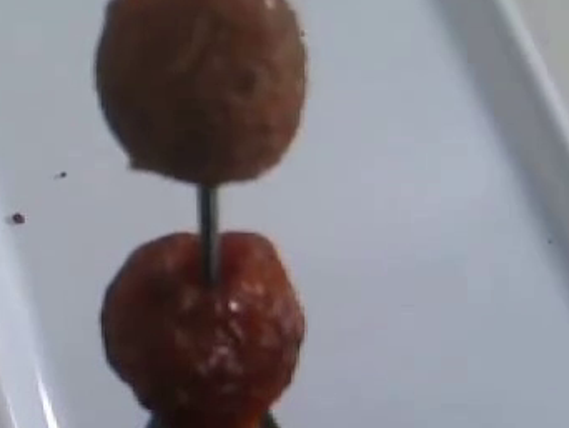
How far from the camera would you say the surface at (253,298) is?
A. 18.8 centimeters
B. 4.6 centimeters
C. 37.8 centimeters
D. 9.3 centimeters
D

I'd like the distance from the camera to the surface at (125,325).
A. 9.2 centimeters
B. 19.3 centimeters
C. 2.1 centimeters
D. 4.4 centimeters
A

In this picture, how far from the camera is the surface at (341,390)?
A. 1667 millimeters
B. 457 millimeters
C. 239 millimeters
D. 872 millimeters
C

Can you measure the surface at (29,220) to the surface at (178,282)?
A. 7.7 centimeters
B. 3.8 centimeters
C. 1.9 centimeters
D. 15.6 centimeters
D

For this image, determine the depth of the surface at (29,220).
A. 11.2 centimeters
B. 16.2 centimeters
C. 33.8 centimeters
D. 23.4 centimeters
D

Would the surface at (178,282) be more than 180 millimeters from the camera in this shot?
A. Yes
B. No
B

